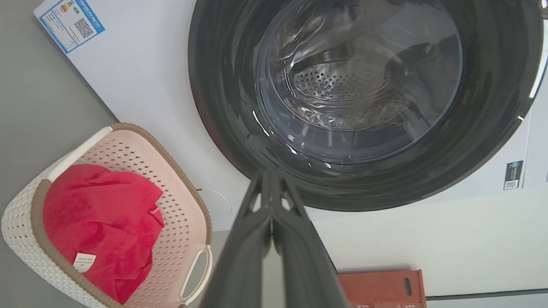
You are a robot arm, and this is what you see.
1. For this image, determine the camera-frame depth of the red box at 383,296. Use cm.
156 cm
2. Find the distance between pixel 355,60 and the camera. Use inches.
16 in
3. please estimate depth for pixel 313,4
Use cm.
36 cm
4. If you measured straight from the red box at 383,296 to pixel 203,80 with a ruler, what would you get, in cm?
163 cm
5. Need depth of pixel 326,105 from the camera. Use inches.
19 in
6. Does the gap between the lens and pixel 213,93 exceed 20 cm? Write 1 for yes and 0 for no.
1
